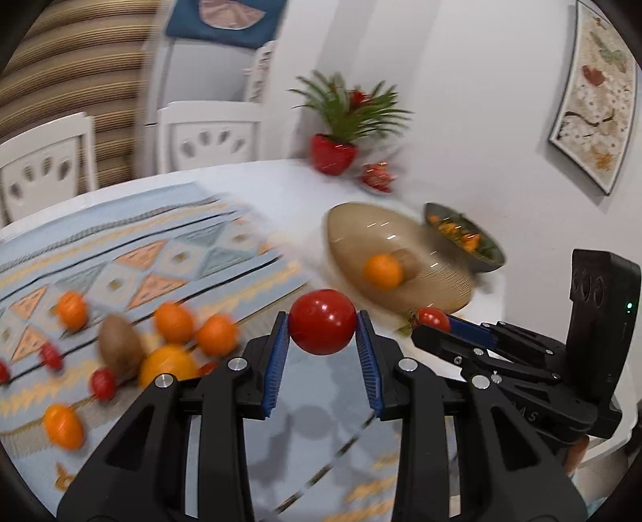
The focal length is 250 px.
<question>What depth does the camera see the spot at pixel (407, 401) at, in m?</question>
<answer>0.066m from the camera.</answer>
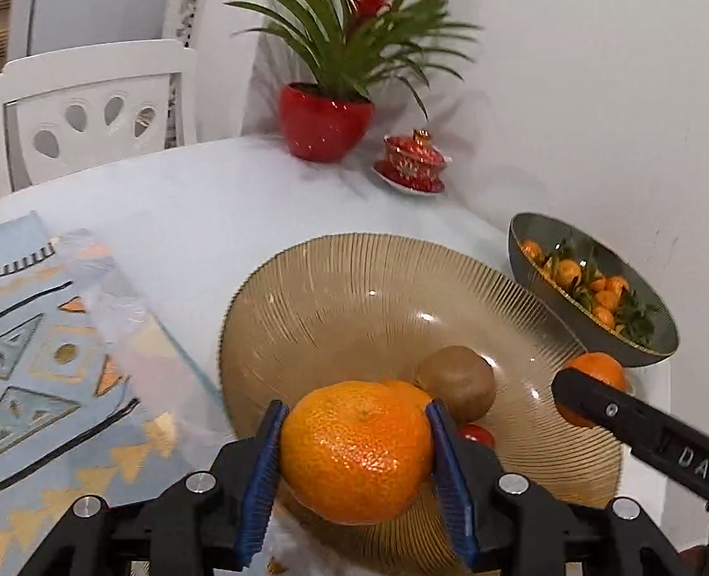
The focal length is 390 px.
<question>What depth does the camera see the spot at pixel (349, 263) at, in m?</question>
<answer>0.306m from the camera.</answer>
